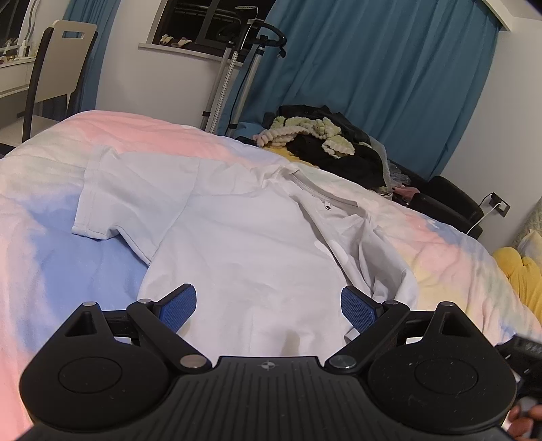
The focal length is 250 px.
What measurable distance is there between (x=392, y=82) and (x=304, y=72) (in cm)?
59.9

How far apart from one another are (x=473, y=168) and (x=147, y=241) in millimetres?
2034

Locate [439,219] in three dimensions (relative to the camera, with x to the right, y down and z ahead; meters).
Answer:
(0.872, -0.038, 1.069)

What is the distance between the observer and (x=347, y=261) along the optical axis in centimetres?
33.8

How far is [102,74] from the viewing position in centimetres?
120.8

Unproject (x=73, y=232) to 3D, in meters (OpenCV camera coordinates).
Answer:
(-0.204, 0.005, 0.210)

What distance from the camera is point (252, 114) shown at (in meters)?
1.422

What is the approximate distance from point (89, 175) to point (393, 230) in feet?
1.984

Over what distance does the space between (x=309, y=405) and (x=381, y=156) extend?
142.4 centimetres

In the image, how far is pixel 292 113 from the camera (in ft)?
4.641

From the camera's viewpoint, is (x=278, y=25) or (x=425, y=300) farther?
(x=278, y=25)

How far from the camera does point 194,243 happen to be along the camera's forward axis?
0.270 m

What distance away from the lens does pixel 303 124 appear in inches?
52.11

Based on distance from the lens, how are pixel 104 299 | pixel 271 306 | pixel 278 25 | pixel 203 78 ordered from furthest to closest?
pixel 203 78, pixel 278 25, pixel 271 306, pixel 104 299

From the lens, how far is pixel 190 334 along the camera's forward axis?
0.184 m

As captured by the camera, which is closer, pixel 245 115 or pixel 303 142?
pixel 303 142

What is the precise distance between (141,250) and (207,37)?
1635mm

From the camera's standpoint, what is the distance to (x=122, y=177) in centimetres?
31.0

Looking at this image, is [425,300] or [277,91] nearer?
[425,300]

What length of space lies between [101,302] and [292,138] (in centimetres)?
122.5

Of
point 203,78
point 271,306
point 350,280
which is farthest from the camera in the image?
point 203,78

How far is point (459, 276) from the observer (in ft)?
1.576

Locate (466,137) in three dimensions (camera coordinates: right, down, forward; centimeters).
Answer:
(156.6, -70.2, 143.7)
